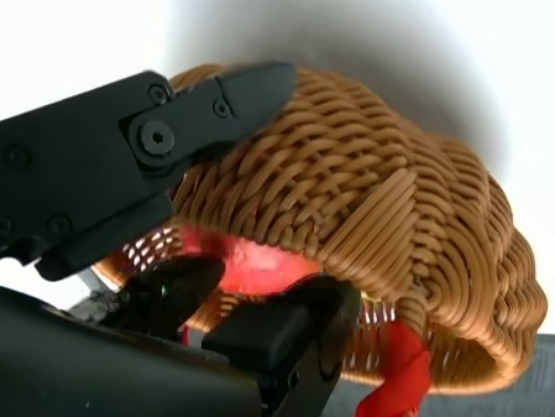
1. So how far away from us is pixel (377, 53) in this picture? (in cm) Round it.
Approximately 23 cm
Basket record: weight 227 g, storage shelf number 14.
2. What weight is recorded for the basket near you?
227 g
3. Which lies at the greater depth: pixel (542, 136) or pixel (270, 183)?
Pixel (542, 136)
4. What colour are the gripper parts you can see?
The gripper parts are black.
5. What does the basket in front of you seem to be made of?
Woven wicker or rattan
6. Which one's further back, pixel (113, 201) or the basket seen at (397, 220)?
The basket seen at (397, 220)
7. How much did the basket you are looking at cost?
I can't tell the basket's price from this photo.
